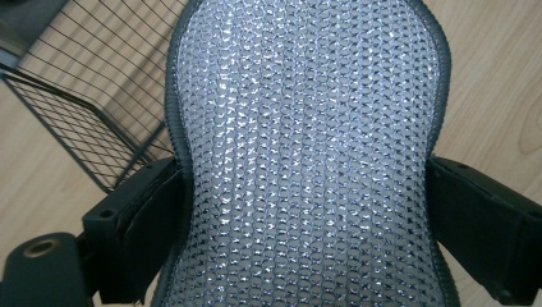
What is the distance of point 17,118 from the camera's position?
1.011 feet

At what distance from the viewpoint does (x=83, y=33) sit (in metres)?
0.311

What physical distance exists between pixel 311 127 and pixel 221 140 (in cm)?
2.7

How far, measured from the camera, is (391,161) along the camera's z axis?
8.1 centimetres

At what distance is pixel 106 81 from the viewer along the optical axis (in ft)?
0.926

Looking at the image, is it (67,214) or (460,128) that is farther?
(67,214)

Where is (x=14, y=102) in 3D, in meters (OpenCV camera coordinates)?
(-0.293, -0.058, 0.315)

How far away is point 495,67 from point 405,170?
0.175 m

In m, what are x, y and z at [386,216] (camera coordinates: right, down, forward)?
(0.033, 0.018, 0.079)

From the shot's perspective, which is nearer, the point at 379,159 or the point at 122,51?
the point at 379,159

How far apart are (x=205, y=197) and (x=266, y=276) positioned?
0.093 feet

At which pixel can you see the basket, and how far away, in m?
[83, 128], 0.245 m

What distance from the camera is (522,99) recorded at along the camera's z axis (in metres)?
0.184

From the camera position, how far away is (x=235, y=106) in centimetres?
8.2

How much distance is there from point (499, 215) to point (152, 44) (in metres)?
0.301

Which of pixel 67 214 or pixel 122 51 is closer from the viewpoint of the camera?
pixel 67 214

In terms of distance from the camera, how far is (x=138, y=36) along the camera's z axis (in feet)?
0.935

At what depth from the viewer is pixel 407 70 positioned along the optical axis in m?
0.084
